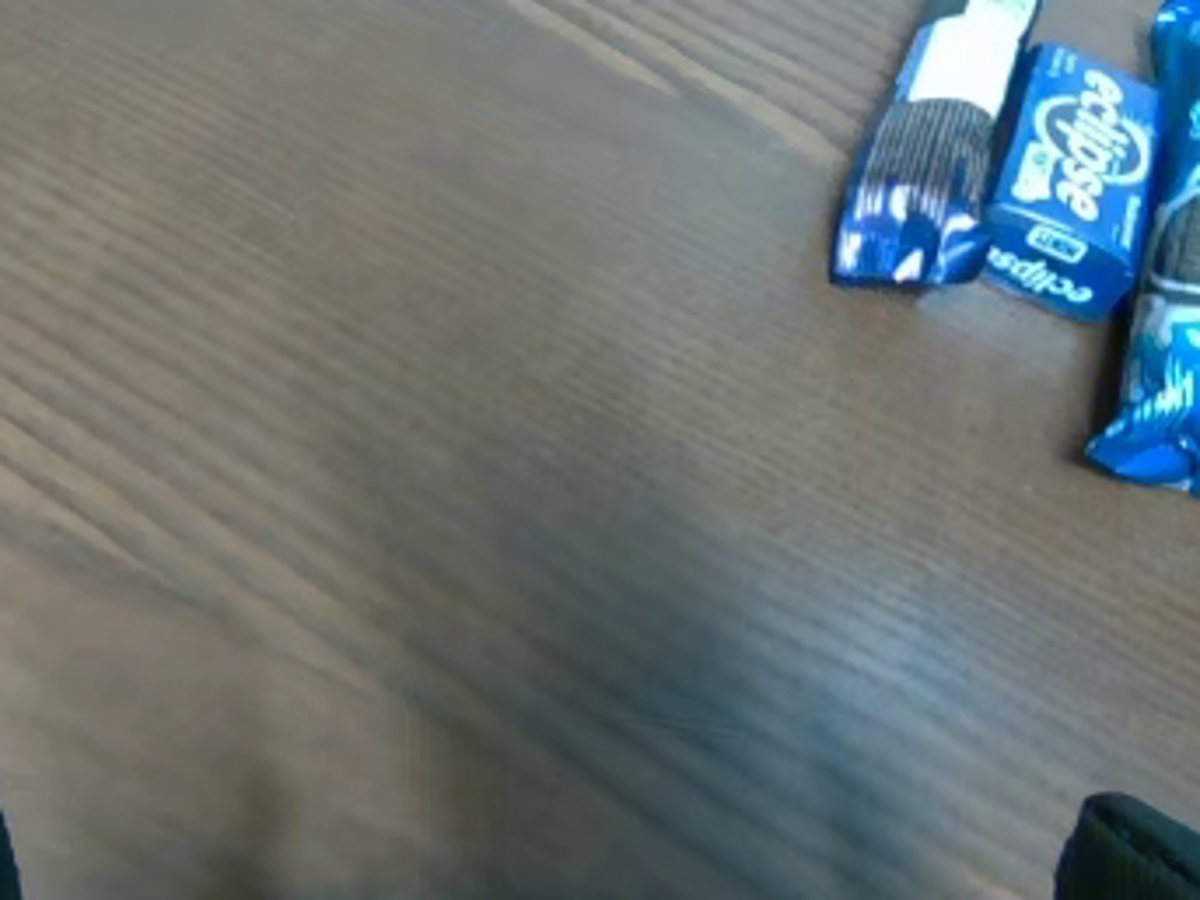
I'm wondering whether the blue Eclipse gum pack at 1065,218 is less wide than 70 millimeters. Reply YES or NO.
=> YES
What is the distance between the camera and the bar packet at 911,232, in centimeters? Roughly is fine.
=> 26 centimeters
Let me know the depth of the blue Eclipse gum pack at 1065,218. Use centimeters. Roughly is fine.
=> 27 centimeters
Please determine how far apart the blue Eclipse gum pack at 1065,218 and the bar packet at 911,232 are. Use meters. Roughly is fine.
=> 0.04 meters
